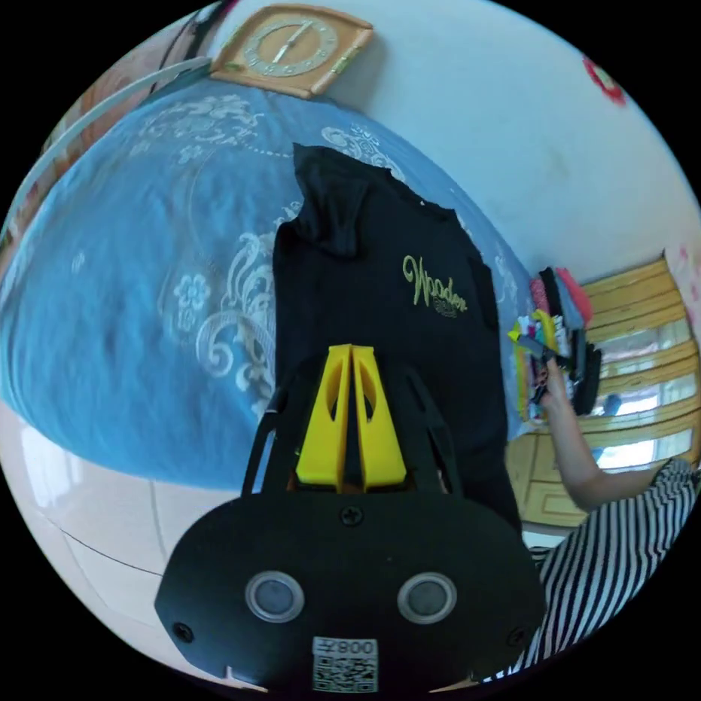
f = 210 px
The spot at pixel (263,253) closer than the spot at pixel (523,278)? Yes.
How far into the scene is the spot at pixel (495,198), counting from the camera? 96.7 centimetres.
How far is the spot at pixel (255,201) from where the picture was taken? 32.3 centimetres.
